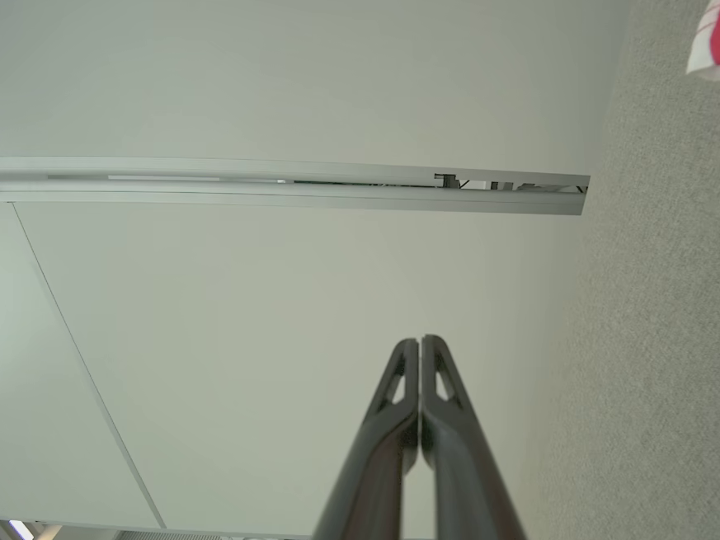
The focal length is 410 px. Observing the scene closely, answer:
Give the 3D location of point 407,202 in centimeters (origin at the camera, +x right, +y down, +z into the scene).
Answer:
(8.1, -11.4, 69.6)

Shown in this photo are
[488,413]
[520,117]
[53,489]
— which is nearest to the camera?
[520,117]

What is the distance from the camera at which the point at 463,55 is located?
1.983ft

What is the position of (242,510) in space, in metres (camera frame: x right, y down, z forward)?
(-0.301, 0.615, 1.028)

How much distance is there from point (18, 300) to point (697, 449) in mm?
1092

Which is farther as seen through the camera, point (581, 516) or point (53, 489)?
point (53, 489)

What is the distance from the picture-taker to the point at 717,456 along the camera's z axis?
0.494ft

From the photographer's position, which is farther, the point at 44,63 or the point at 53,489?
the point at 53,489

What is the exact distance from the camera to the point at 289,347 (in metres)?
0.83

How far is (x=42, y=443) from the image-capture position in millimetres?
1019

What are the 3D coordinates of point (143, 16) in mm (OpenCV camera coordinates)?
(-306, -361, 656)

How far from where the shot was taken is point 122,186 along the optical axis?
758 millimetres

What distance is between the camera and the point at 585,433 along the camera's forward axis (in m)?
0.29

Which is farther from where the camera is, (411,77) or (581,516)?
(411,77)

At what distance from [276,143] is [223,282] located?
0.905 feet

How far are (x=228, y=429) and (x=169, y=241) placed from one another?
437mm

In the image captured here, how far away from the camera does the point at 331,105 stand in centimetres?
66.2

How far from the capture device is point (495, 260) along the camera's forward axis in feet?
2.31

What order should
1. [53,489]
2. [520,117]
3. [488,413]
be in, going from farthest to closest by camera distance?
[53,489]
[488,413]
[520,117]

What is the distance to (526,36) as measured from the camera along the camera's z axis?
22.85 inches

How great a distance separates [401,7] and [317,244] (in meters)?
0.38

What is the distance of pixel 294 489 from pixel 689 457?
97.9 cm

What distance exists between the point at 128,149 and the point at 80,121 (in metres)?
0.08
